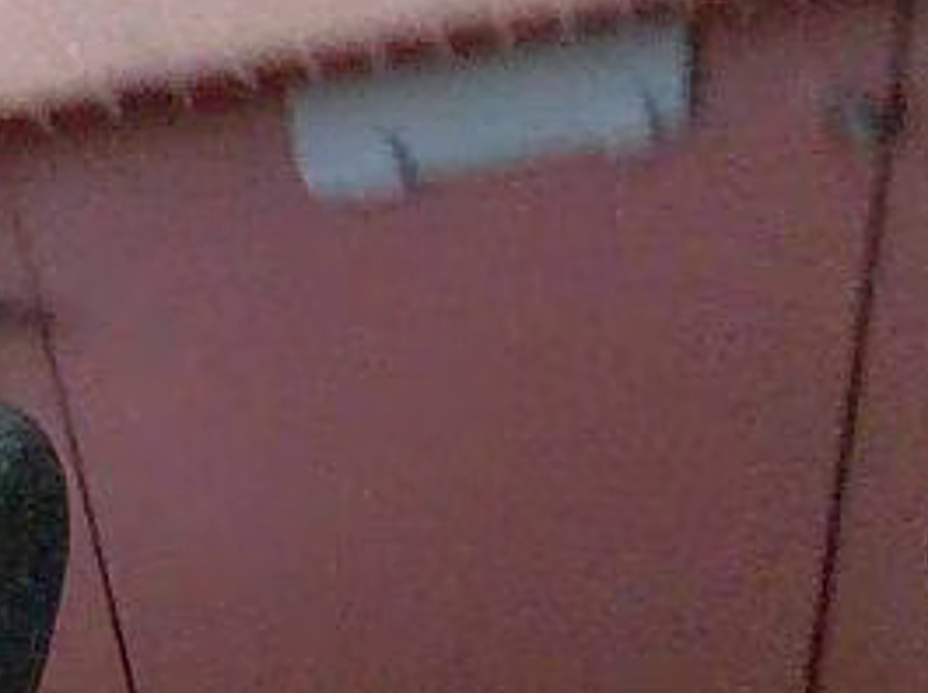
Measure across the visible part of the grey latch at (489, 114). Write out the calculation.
True size: about 14.4 cm
Endpoints: (291, 153), (694, 75)
Size in the image = sqrt((694 - 291)^2 + (153 - 75)^2) = 410 px
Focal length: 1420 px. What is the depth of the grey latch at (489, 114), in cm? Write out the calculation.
Depth = focal length * true size / size in the image = 1420 * 14.4 / 410 = 49.9 cm
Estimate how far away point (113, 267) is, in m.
0.482
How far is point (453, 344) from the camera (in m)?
0.542
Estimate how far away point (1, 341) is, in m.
0.485
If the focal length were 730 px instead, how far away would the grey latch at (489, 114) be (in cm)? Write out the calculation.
Depth = focal length * true size / size in the image = 730 * 14.4 / 410 = 25.6 cm
